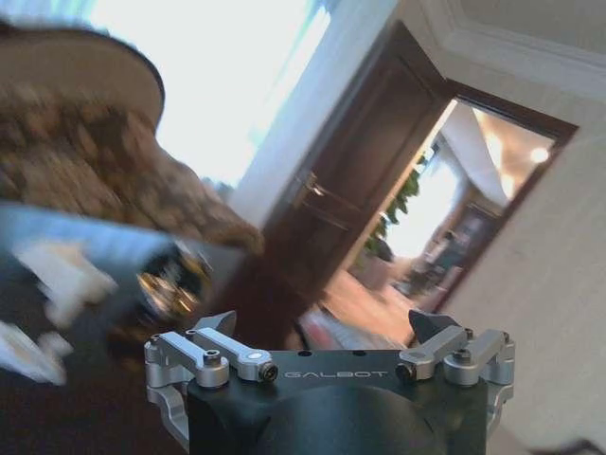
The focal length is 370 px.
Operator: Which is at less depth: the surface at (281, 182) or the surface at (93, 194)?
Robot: the surface at (93, 194)
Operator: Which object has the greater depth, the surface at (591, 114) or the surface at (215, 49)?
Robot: the surface at (215, 49)
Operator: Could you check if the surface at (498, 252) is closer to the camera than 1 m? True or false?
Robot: false
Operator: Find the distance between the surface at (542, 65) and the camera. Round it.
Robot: 2.3 m
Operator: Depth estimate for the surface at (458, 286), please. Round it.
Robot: 2.4 m
